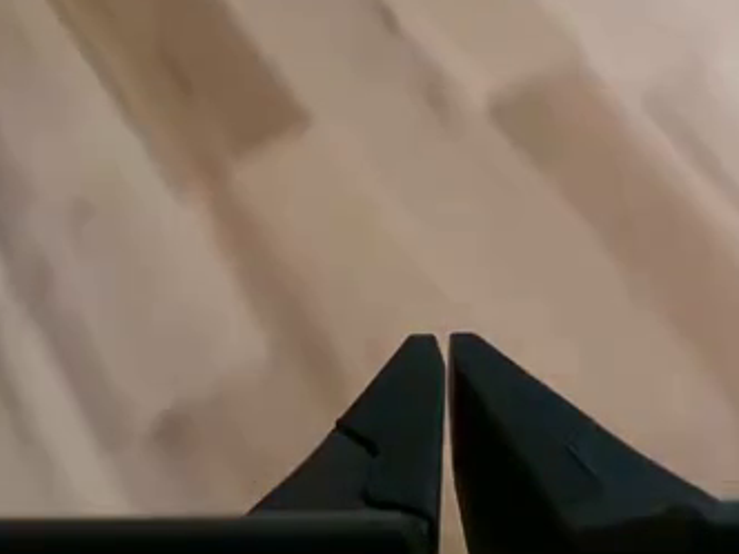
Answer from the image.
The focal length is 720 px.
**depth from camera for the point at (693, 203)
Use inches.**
8.0 in

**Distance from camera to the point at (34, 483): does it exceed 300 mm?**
no

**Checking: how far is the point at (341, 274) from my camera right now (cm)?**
18.5 cm

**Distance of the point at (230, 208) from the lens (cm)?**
18.9 cm

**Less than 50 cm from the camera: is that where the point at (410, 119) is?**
yes

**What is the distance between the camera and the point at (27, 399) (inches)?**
6.5 in

